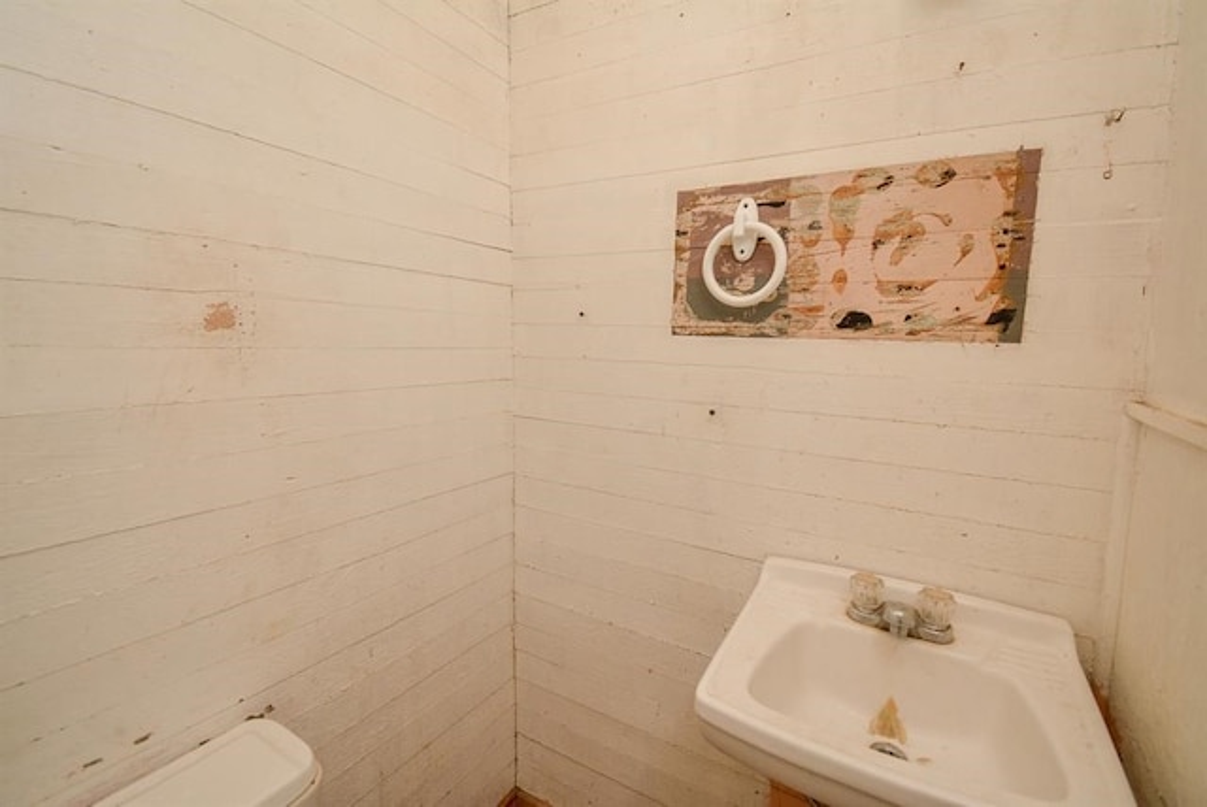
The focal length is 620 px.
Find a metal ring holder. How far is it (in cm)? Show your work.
Pixel: (744, 253)
Opposite edges: (736, 306), (753, 200)
Span in the image = √((753 - 736)² + (306 - 200)²) = 107 px
True span ≈ 17.8 cm
Depth = focal length × true span / span in the image = 620 × 17.8 / 107 = 103.1 cm
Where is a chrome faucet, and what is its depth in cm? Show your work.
Pixel: (900, 611)
Opposite edges: (851, 596), (955, 634)
Span in the image = √((955 - 851)² + (634 - 596)²) = 111 px
True span ≈ 16.5 cm
Depth = focal length × true span / span in the image = 620 × 16.5 / 111 = 92.2 cm
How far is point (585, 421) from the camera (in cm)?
127.3
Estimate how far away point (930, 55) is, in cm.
92.7
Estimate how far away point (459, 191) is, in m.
1.186
